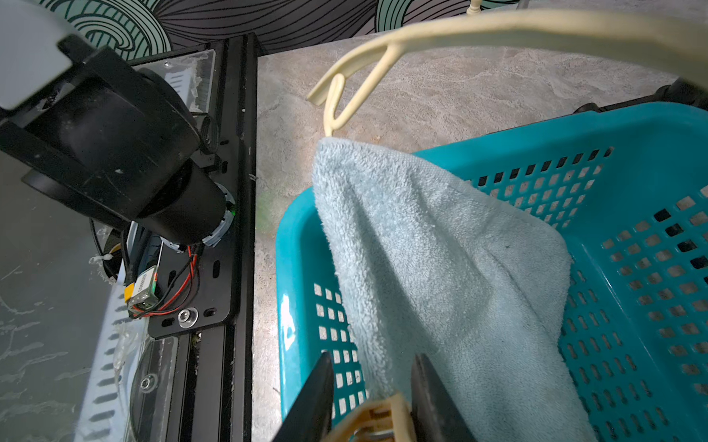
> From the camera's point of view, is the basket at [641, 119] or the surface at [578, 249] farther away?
I think the surface at [578, 249].
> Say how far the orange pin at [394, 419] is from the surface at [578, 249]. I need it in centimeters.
Best guess: 22.9 cm.
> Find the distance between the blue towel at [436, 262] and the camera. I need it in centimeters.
Its depth is about 16.1 cm.
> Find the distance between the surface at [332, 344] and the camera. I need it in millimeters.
I'd say 143 mm.
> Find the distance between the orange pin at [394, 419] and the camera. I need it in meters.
It's roughly 0.081 m from the lens.
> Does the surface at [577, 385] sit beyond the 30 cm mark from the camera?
no
